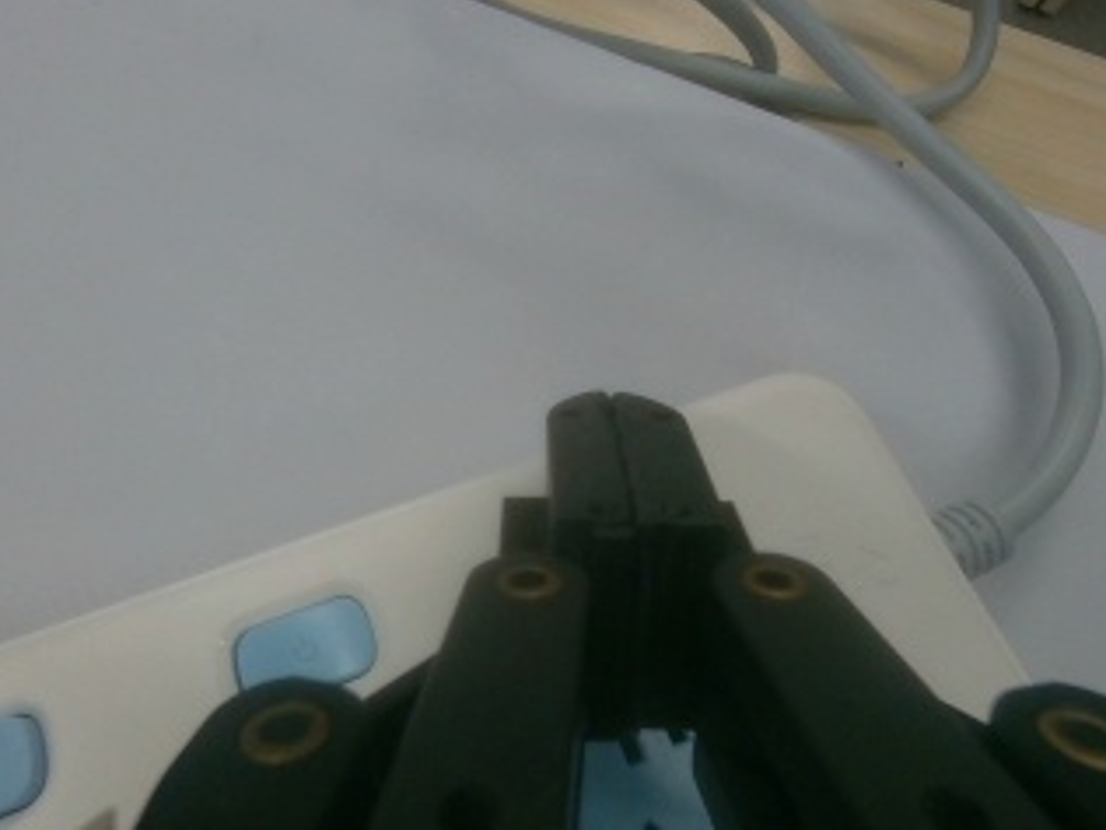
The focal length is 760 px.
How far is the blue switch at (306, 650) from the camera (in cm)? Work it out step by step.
Real size ≈ 1.7 cm
Opposite edges: (239, 673), (369, 630)
Size in the image = √((369 − 239)² + (673 − 630)²) = 137 px
Depth = focal length × real size ÷ size in the image = 760 × 1.7 ÷ 137 = 9.4 cm
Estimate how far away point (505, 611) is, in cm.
6.8
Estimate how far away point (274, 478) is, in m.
0.143
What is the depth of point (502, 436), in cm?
15.0
